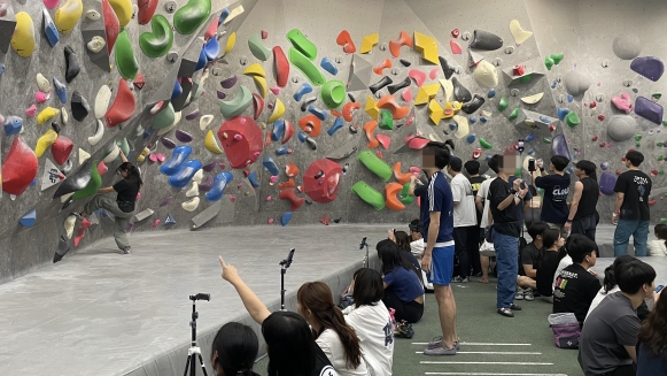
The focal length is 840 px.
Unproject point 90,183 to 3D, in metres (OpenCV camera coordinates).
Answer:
(-2.28, -0.04, 7.82)

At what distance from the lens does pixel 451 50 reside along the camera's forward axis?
11748 mm

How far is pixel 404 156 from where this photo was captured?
1180 centimetres

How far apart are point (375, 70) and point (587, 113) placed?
304 cm

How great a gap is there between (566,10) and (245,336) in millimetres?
10262

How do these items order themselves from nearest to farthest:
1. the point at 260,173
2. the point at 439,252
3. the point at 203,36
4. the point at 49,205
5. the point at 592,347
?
the point at 592,347 < the point at 439,252 < the point at 49,205 < the point at 203,36 < the point at 260,173

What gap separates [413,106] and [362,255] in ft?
13.1

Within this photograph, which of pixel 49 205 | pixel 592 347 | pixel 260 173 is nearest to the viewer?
pixel 592 347

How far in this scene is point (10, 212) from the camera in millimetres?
6266

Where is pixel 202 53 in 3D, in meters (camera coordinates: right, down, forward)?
(-1.36, -1.39, 8.69)

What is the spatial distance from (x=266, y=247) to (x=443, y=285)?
3753 millimetres

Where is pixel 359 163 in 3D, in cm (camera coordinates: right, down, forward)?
(37, -34, 1184)

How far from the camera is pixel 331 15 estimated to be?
11682 millimetres

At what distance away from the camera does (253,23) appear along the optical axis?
1093 cm

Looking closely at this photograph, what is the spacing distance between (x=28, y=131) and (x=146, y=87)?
6.92ft

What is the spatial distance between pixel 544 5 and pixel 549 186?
4730 millimetres

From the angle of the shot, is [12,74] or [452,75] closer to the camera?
[12,74]

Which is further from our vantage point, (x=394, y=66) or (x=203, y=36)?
(x=394, y=66)

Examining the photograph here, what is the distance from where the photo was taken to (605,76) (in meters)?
11.9

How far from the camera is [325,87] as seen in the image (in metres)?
11.4

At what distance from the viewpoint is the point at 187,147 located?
10.00 metres

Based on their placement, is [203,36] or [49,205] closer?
[49,205]

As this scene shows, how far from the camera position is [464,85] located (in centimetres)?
1165
